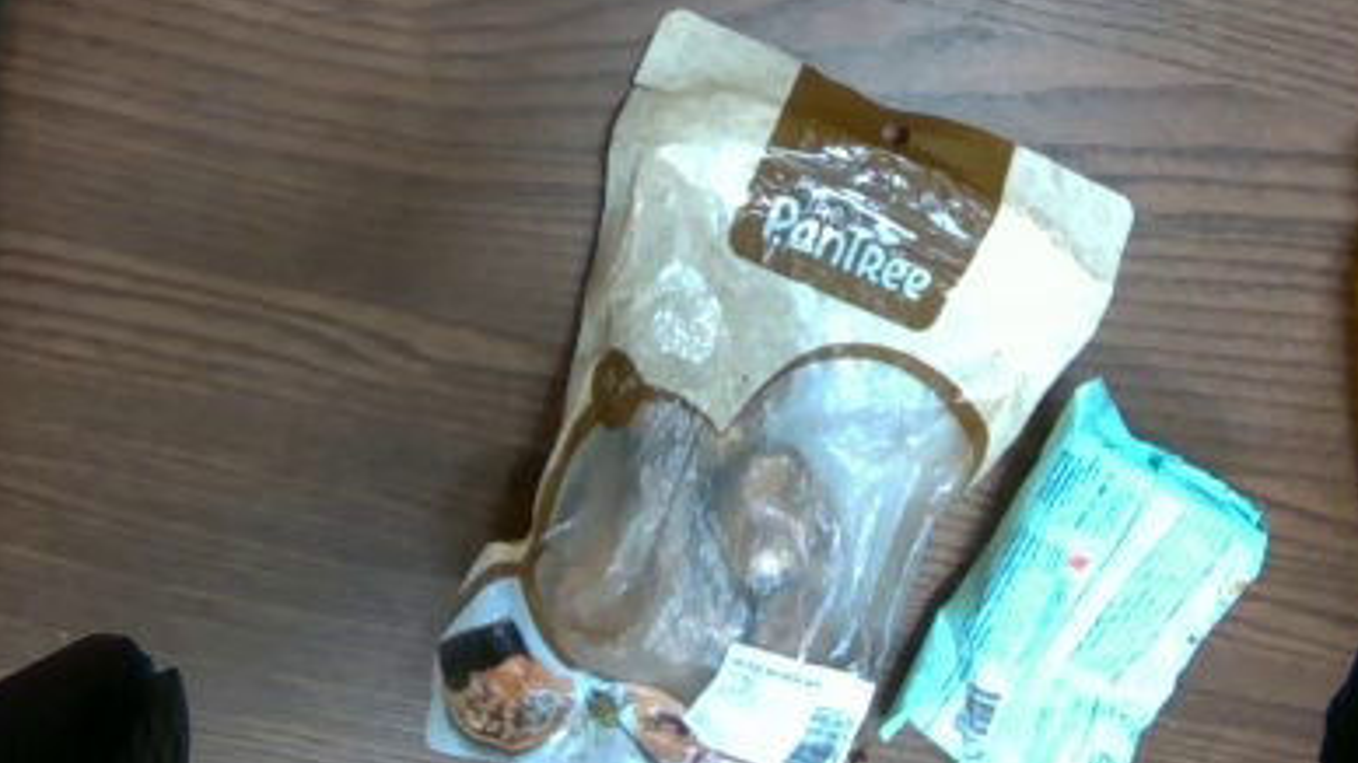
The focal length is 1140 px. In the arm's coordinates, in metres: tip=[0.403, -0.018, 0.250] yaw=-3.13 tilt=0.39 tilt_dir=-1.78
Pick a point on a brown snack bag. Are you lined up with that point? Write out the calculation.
Brown snack bag: pixel (855, 260)
Going straight down, the gripper lands at: (641, 360)
Offset right in the picture: about 0.063 m
Offset up in the picture: about 0.027 m
Picture right, in the arm's axes = (cos(yaw), sin(yaw)) = (cos(-3.13), sin(-3.13)) = (-1.000, -0.012)
Picture up, in the arm's axes = (-sin(yaw), cos(yaw)) = (0.012, -1.000)
Move = offset right * picture right + offset up * picture up = 0.063 * (-1.000, -0.012) + 0.027 * (0.012, -1.000) = (-0.063, -0.028) m
New position = tip + move = (0.403, -0.018) + (-0.063, -0.028) = (0.340, -0.046) m
Length of the move = sqrt((-0.063)^2 + (-0.028)^2) = 0.069 m
Lined up (within 0.02 m)? 0.069 >= 0.02, so no
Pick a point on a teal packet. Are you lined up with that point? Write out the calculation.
Teal packet: pixel (1111, 575)
Going straight down, the gripper lands at: (641, 360)
Offset right in the picture: about 0.140 m
Offset up in the picture: about -0.066 m
Picture right, in the arm's axes = (cos(yaw), sin(yaw)) = (cos(-3.13), sin(-3.13)) = (-1.000, -0.012)
Picture up, in the arm's axes = (-sin(yaw), cos(yaw)) = (0.012, -1.000)
Move = offset right * picture right + offset up * picture up = 0.140 * (-1.000, -0.012) + (-0.066) * (0.012, -1.000) = (-0.141, 0.064) m
New position = tip + move = (0.403, -0.018) + (-0.141, 0.064) = (0.262, 0.046) m
Length of the move = sqrt((-0.141)^2 + 0.064^2) = 0.155 m
Lined up (within 0.02 m)? 0.155 >= 0.02, so no
